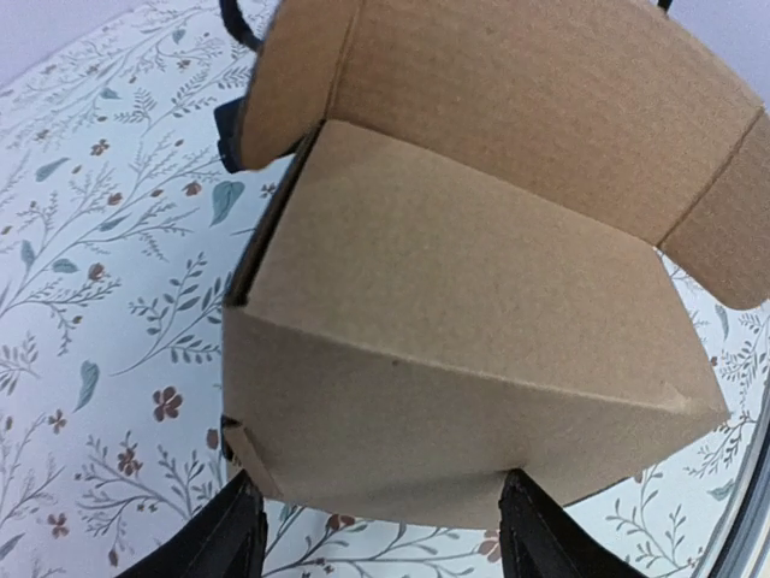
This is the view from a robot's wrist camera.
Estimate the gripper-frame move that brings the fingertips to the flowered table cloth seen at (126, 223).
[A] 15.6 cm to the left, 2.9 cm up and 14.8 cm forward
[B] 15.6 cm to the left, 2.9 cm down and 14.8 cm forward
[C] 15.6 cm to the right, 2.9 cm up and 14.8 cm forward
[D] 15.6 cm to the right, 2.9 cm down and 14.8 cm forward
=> A
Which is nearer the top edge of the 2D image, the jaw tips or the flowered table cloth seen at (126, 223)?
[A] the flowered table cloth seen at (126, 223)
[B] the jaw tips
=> A
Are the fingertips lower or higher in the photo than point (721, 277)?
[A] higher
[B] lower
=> B
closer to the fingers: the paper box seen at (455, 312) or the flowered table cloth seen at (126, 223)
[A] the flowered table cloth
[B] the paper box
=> B
